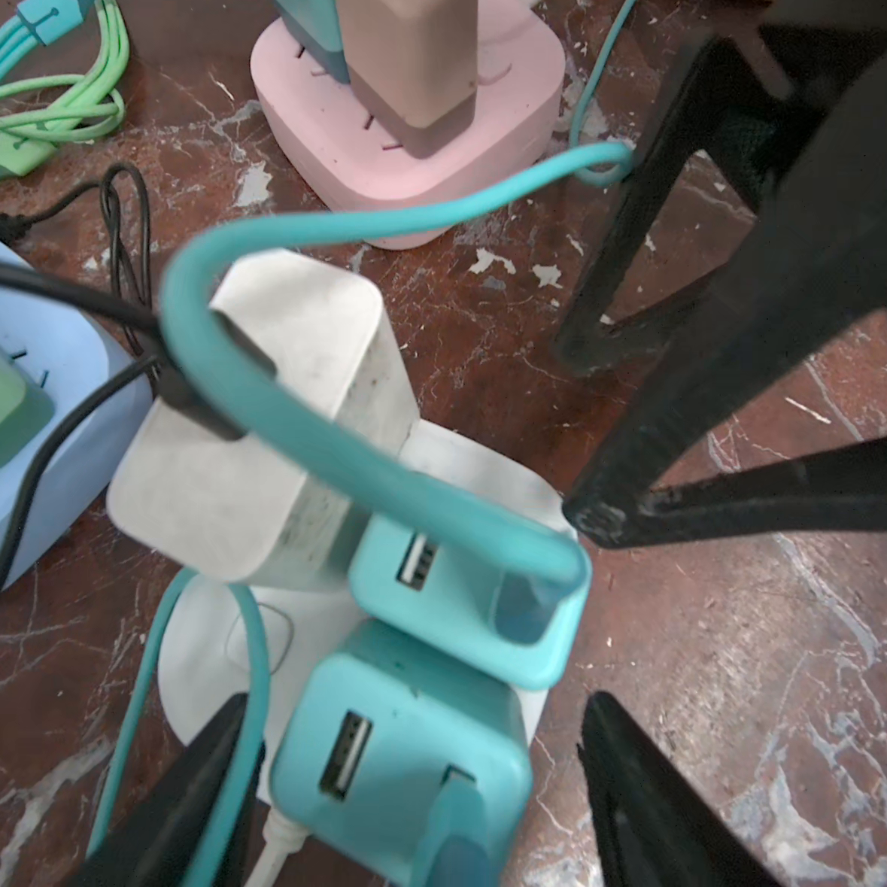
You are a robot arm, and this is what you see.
### If the teal cube-shaped charger plug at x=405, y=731 were turned to face the white rounded plastic socket block at x=209, y=499, would it be facing to the left or right in the photo?
Left

### If this image were displayed normally, would the white rounded plastic socket block at x=209, y=499 show up on the left or right half?
Left

